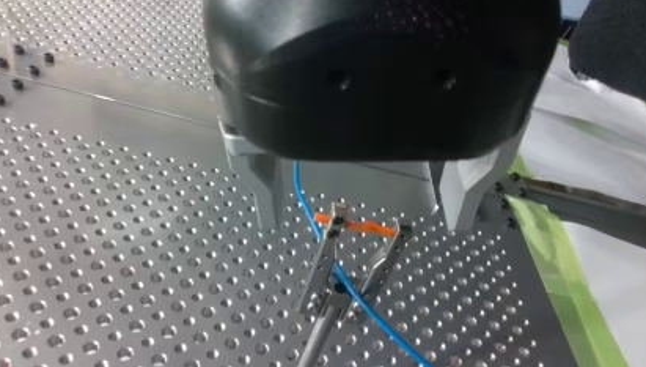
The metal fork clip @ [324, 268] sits 196mm from the camera.
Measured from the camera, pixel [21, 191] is 360mm away.
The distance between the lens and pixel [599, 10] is 954mm.
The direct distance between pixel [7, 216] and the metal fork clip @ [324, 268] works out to 267mm.
